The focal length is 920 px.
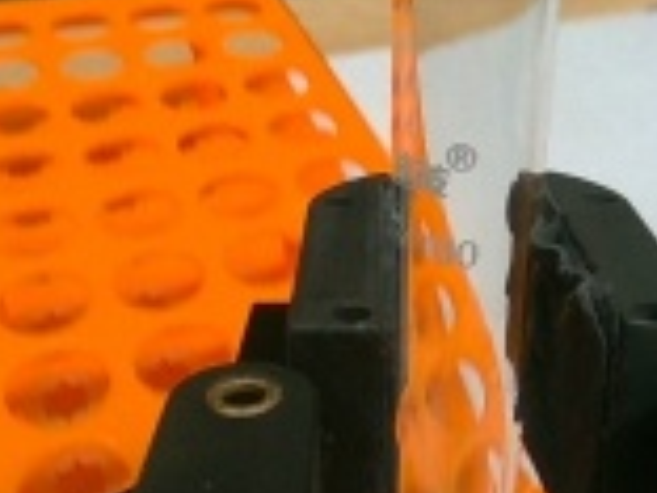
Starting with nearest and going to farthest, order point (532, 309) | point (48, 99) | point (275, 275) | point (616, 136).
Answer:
point (532, 309) < point (275, 275) < point (48, 99) < point (616, 136)

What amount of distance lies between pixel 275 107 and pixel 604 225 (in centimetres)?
16.1

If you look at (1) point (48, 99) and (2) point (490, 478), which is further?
(1) point (48, 99)

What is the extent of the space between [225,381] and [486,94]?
31mm

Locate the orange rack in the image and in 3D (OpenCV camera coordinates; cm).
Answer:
[52,242], at (-5.8, -0.1, 19.6)

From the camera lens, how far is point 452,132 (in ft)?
0.240

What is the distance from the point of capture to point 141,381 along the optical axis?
168 millimetres

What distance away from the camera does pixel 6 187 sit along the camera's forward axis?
209 mm

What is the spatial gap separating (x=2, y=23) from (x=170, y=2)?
0.049 m

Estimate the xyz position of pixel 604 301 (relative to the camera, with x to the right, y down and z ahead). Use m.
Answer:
(0.023, 0.005, 0.076)

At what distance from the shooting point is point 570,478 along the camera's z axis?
0.082 meters

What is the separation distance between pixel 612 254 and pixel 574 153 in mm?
239

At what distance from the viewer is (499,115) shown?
0.238 feet

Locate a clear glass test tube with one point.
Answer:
[473, 99]

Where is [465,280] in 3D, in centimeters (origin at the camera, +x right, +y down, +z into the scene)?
(1.2, 0.3, 8.1)

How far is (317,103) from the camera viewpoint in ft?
0.791

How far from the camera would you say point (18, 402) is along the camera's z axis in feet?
0.539

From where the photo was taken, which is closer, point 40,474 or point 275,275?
point 40,474

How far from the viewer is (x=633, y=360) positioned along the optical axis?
7.3 cm
